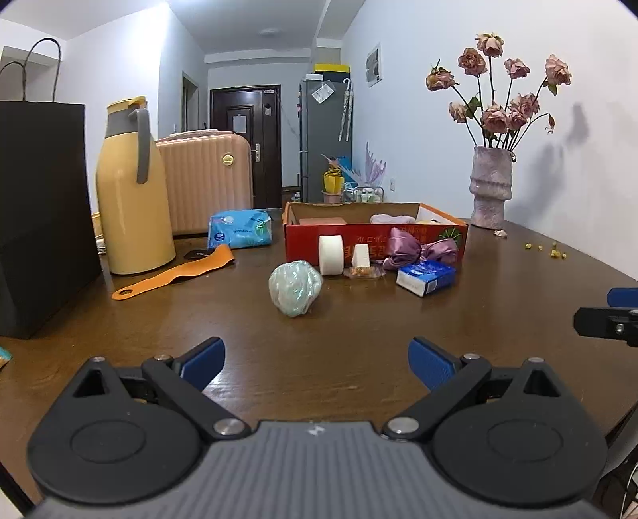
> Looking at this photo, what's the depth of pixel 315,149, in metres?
3.08m
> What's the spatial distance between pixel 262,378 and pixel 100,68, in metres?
3.50m
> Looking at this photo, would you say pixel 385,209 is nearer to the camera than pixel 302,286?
No
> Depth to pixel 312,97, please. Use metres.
2.86m
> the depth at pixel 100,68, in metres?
1.93m
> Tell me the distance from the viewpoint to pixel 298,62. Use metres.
4.11m
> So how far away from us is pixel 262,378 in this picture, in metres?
0.24m
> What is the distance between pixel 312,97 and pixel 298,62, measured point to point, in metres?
2.00m
